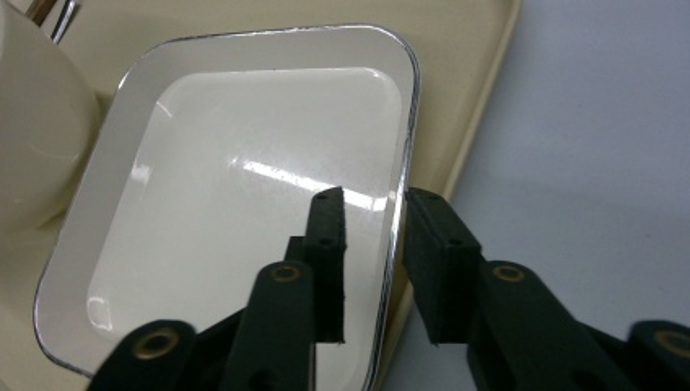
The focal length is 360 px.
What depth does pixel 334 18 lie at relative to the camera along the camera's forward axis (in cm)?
17.4

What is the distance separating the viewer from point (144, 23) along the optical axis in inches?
8.70

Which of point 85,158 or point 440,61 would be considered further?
point 85,158

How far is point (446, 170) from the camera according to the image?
13.3 cm

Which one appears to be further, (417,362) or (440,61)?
(440,61)

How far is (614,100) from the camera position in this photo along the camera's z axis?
125 mm

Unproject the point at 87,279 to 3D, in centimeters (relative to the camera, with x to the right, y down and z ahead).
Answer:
(-12.4, 4.1, 16.9)

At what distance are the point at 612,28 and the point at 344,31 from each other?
0.335ft

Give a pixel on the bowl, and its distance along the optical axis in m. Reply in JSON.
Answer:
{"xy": [38, 139], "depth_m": 0.142}

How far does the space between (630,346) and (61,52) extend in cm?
22.0

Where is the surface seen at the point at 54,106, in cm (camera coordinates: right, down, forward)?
(-12.0, -3.7, 14.6)

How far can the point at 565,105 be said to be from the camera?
130mm

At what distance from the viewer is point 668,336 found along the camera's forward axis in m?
0.053

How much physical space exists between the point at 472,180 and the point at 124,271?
163mm

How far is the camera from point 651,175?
115 mm

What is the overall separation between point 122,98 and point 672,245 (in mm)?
234

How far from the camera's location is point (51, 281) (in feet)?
0.519

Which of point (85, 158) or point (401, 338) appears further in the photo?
point (85, 158)
